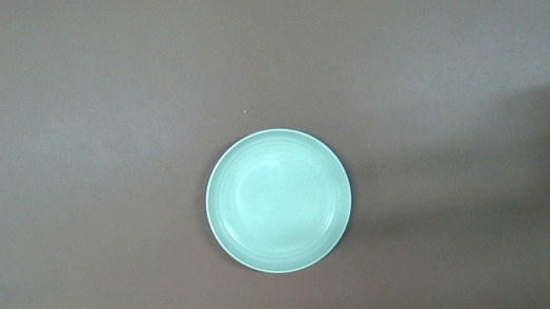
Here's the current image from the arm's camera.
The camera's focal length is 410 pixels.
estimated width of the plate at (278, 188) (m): 0.184
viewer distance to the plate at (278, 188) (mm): 538
